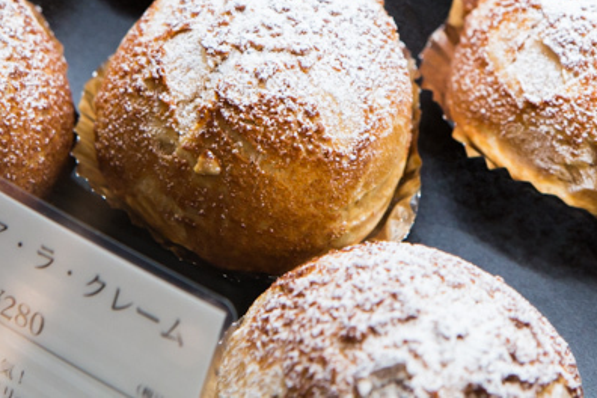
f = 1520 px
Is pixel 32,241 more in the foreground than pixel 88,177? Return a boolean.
True

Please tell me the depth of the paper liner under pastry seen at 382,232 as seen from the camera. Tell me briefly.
It's about 381 millimetres away.

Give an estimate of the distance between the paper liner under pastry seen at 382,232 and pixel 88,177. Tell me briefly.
Estimated: 76 millimetres.

